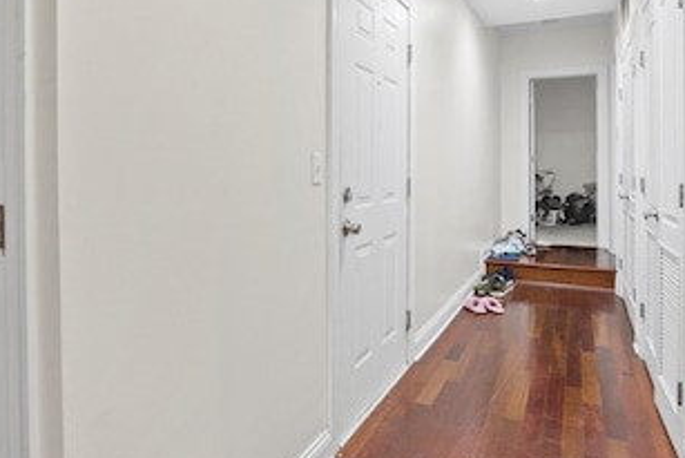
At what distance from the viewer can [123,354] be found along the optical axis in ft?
3.89

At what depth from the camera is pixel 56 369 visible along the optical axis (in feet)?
3.47

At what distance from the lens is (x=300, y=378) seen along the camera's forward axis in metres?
1.96

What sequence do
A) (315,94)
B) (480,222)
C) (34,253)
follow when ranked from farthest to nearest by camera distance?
(480,222) > (315,94) > (34,253)

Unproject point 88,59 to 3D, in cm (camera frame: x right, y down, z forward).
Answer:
(-52, -35, 102)

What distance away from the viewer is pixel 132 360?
121 centimetres

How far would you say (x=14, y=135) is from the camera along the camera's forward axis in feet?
3.31

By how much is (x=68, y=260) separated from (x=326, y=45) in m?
1.31

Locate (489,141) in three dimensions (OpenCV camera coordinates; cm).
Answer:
(154, -96, 552)

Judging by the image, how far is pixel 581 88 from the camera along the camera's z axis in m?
7.48

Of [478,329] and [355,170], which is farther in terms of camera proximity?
[478,329]

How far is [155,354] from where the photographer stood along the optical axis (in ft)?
4.18

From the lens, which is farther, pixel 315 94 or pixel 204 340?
pixel 315 94

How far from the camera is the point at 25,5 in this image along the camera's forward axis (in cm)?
95

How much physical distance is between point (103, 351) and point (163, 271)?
222mm

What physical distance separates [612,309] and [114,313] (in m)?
4.22

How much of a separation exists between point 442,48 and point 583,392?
2.36m

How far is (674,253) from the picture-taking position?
2.23m

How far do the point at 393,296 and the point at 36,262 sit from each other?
6.86ft

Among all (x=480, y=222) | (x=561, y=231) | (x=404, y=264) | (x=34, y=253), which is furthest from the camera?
(x=561, y=231)

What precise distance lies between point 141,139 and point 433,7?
112 inches

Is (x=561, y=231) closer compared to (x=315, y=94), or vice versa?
(x=315, y=94)

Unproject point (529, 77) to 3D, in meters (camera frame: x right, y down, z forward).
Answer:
(2.14, -1.78, 5.90)
